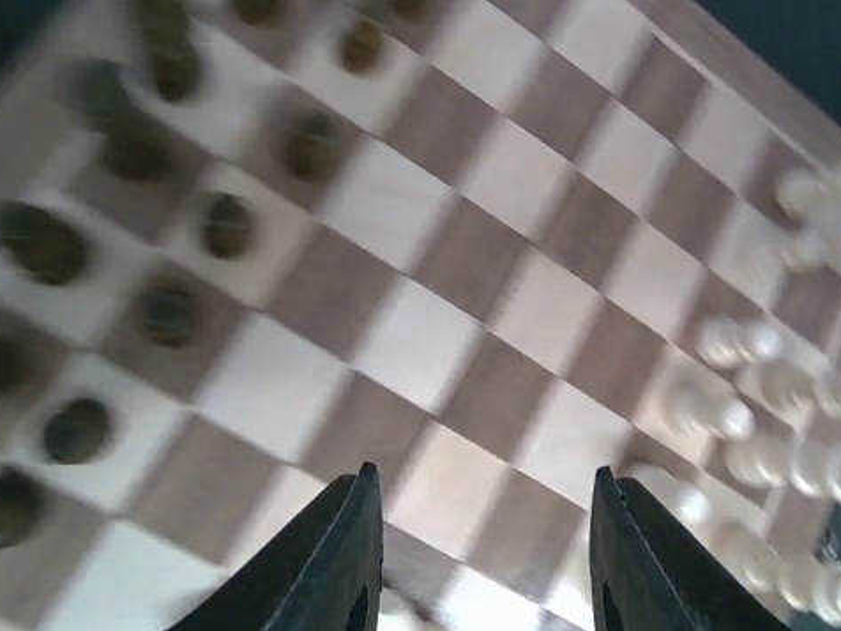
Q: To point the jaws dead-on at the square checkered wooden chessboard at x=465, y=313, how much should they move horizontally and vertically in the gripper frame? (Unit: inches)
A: Left by 0.3 in, down by 1.2 in
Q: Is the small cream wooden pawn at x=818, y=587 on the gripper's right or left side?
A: Right
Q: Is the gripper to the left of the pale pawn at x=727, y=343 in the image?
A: Yes
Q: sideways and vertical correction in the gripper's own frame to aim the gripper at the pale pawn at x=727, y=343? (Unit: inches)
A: Right by 3.0 in, down by 1.8 in
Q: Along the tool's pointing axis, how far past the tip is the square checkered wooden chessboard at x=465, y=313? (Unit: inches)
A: 4.3 in
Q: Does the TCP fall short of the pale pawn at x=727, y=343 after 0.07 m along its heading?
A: Yes
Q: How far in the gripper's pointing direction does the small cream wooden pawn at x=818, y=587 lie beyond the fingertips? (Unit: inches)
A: 2.4 in
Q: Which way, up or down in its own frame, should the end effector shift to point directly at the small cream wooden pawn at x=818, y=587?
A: Down
